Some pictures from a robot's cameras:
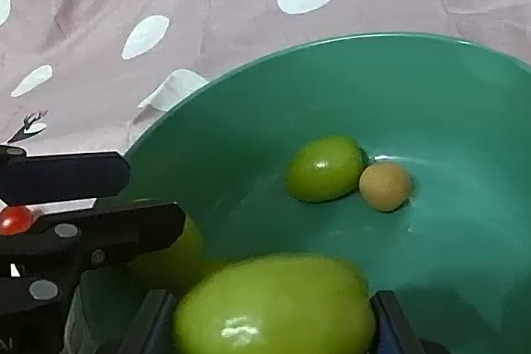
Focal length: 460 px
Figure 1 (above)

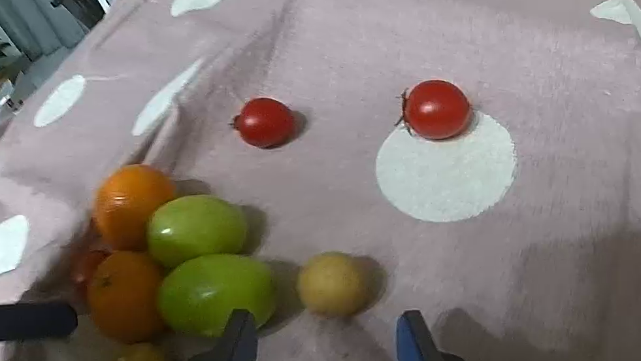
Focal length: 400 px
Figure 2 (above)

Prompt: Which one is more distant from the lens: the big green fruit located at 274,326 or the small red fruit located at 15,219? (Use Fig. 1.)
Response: The small red fruit.

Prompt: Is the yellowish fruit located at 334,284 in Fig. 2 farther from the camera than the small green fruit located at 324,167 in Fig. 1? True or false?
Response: False.

